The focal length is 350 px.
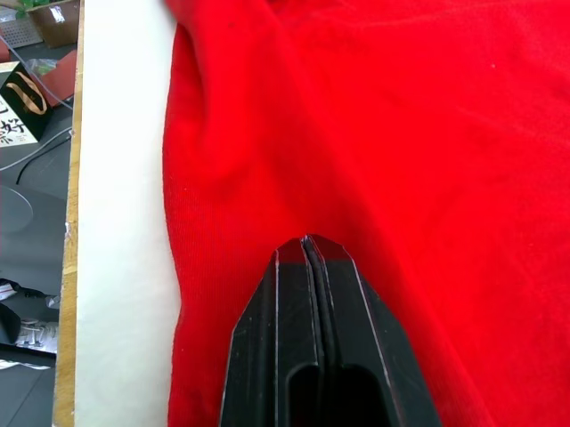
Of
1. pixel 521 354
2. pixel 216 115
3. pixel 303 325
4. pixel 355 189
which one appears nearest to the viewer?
pixel 303 325

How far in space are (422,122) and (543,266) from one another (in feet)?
0.21

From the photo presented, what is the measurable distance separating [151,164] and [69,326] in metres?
0.06

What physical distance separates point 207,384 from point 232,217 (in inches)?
1.83

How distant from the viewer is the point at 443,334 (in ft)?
0.27

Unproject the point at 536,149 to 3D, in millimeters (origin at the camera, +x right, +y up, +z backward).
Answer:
(88, 22, -123)

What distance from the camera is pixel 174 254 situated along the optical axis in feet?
0.34

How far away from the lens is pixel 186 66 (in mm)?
165

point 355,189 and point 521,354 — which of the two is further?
point 355,189

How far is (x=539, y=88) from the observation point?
14.4cm

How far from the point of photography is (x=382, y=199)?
109 mm

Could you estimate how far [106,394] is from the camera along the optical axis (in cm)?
8.3

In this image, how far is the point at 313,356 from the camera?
0.184 ft

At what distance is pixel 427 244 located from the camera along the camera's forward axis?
3.95 inches

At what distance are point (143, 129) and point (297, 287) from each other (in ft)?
0.37

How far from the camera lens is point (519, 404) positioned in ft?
0.25

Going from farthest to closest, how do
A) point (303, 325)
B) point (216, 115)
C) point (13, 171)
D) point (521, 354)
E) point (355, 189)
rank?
point (13, 171), point (216, 115), point (355, 189), point (521, 354), point (303, 325)

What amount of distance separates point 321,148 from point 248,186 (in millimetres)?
27

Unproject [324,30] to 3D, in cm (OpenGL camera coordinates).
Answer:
(1.9, 8.9, -17.1)

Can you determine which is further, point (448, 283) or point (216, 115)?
point (216, 115)

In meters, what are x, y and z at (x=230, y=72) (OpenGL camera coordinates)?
(-0.024, 0.060, -0.151)

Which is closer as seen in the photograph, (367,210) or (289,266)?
(289,266)

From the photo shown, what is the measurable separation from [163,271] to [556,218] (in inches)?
4.68
